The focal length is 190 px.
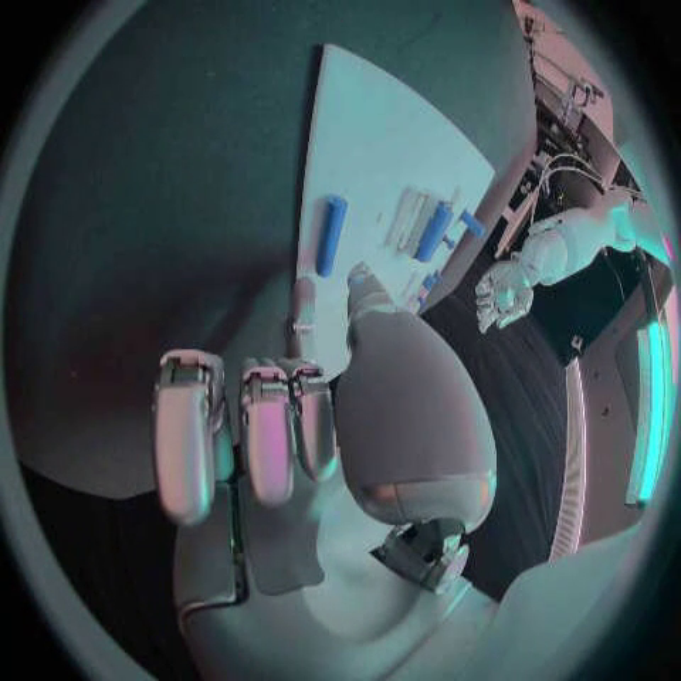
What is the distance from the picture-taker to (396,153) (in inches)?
4.85

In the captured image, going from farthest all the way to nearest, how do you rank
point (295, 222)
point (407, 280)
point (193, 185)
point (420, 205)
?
point (407, 280), point (420, 205), point (295, 222), point (193, 185)

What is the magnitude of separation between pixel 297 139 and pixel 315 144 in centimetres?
1.1

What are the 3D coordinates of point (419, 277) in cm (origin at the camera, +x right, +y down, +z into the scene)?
(16.3, -9.8, 35.0)

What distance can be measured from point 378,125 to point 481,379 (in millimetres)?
1222

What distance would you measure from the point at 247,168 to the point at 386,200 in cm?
12.3

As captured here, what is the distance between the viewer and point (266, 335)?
0.177 meters

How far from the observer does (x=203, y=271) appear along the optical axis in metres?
0.100

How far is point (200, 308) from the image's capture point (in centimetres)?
11.4

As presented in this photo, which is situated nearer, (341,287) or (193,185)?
(193,185)

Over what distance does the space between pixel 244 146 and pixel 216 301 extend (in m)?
0.083

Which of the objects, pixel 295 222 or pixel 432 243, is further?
pixel 432 243

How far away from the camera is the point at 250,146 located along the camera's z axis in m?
0.072

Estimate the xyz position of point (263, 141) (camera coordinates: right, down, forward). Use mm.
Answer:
(-37, -81, 74)

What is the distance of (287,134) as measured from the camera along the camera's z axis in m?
0.078

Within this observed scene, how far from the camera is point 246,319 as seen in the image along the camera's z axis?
0.487ft

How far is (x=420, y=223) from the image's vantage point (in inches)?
7.38

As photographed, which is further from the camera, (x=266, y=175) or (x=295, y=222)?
(x=295, y=222)

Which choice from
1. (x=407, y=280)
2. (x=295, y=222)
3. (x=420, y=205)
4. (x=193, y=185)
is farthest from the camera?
(x=407, y=280)

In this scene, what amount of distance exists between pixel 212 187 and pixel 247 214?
0.026 metres

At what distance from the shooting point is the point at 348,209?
0.138 m

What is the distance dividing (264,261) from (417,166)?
0.156m

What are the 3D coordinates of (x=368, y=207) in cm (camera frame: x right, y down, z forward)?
(2.7, -9.0, 14.9)
